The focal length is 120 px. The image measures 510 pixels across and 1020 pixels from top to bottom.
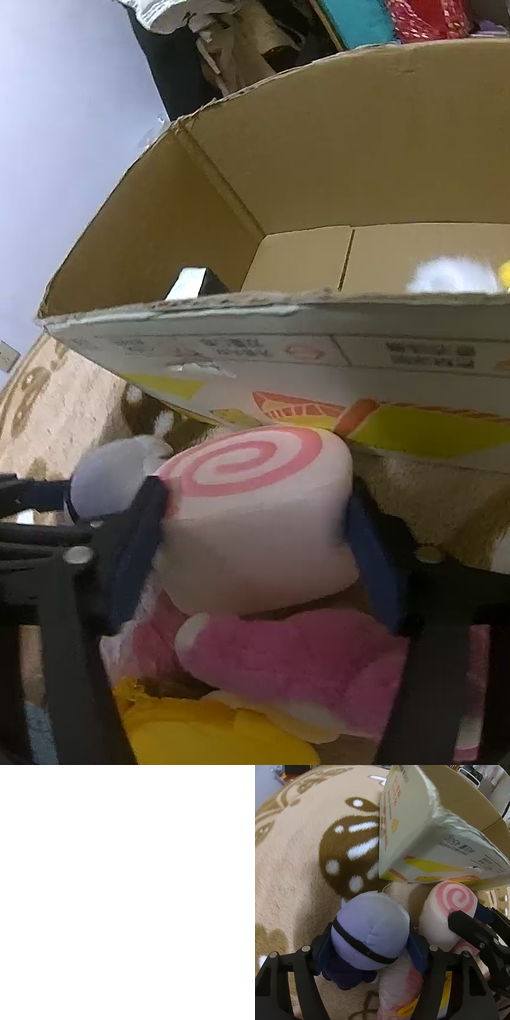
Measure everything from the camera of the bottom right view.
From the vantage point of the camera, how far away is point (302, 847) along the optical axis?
121mm

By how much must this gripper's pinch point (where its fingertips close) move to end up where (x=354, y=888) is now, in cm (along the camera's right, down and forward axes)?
(-1.7, -3.9, 0.2)

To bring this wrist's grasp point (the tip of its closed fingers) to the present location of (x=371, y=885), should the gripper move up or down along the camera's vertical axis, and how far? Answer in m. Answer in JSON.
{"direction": "up", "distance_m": 0.044}

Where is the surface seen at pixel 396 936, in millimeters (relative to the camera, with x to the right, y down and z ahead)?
(11, 33, 86)

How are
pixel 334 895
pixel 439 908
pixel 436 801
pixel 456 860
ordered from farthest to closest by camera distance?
pixel 334 895 > pixel 439 908 > pixel 456 860 > pixel 436 801

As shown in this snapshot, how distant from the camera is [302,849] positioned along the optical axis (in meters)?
0.121

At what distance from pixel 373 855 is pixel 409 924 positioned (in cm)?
9.1

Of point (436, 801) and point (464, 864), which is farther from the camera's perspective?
point (464, 864)

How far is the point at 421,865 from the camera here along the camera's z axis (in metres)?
0.089

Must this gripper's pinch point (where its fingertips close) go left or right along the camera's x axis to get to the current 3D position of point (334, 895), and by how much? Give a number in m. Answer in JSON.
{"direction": "left", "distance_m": 0.037}

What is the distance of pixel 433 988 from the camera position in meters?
0.044

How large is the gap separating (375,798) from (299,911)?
0.696 ft

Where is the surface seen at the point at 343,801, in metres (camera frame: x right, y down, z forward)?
(-0.060, -0.152, 0.150)

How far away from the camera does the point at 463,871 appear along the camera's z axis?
0.091m

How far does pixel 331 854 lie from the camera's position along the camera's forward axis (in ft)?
0.420

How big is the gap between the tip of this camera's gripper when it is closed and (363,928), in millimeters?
48

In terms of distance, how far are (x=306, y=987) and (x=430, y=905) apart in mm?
114

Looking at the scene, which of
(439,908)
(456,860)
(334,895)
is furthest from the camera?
(334,895)

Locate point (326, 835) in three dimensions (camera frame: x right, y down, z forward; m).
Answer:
(-0.069, -0.074, 0.131)

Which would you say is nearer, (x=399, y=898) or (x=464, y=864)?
(x=464, y=864)

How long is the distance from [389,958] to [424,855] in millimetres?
78

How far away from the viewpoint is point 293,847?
118mm

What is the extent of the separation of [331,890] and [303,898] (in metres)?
0.034

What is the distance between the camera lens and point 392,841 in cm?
9.5

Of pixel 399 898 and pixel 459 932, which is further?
pixel 399 898

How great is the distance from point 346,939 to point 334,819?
6.04 inches

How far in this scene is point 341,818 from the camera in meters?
0.141
